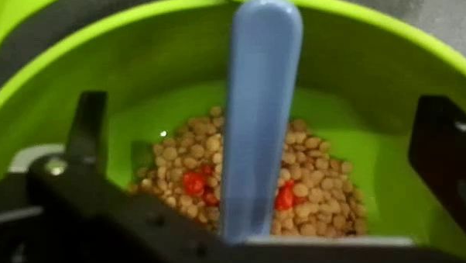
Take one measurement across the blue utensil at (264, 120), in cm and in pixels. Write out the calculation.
True span ~ 1.6 cm
Edge pixels: (227, 117), (286, 122)
Span in the image = sqrt((286 - 227)**2 + (122 - 117)**2) = 59 px
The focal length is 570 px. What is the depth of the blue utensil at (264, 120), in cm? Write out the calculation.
Distance from the camera = focal length * true span / span in the image = 570 * 1.6 / 59 = 15.5 cm
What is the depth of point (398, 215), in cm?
21.3
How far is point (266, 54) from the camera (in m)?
0.144
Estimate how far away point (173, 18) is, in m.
0.154
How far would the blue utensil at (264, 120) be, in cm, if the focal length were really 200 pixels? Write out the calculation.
Distance from the camera = focal length * true span / span in the image = 200 * 1.6 / 59 = 5.4 cm
